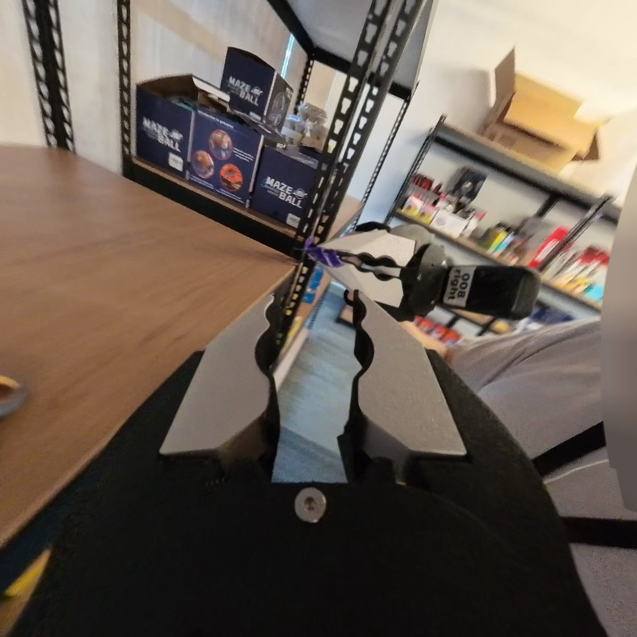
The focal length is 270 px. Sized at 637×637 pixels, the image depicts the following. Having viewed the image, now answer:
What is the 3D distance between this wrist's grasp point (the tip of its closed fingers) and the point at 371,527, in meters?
0.118

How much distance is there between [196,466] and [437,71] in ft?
9.950

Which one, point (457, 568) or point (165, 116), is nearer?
point (457, 568)

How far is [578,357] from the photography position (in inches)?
12.77

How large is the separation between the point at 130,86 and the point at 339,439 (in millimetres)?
973

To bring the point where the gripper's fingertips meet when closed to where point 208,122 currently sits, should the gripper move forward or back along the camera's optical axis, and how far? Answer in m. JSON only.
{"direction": "forward", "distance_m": 0.517}

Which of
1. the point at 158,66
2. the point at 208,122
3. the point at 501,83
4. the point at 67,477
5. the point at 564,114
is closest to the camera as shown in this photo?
the point at 67,477

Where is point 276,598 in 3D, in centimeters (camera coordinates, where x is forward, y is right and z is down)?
(4.0, -0.6, 4.2)

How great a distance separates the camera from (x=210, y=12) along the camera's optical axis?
2.596 ft

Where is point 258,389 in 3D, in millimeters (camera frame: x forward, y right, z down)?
(79, -18, 21)

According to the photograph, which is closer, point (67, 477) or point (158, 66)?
point (67, 477)

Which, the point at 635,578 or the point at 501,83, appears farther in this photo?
the point at 501,83

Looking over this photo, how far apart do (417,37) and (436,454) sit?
1.127m

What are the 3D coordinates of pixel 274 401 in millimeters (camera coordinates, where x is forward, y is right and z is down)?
(76, -13, 24)

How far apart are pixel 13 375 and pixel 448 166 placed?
9.647 ft

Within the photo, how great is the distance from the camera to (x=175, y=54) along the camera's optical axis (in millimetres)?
750

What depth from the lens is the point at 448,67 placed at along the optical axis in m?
2.099

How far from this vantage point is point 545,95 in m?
1.989

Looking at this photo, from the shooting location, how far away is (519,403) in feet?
1.063

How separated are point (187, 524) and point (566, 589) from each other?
0.210ft

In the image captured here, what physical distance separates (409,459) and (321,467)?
1.627m

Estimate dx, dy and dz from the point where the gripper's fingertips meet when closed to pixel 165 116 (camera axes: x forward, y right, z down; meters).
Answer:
(0.536, -0.393, -0.505)

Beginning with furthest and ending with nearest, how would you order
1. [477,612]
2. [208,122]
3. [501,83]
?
1. [501,83]
2. [208,122]
3. [477,612]

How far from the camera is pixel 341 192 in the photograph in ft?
2.096

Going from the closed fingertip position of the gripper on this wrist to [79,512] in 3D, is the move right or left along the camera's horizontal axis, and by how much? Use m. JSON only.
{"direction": "left", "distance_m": 0.047}

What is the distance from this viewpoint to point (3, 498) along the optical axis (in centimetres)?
15.9

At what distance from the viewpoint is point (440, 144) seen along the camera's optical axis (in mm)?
2334
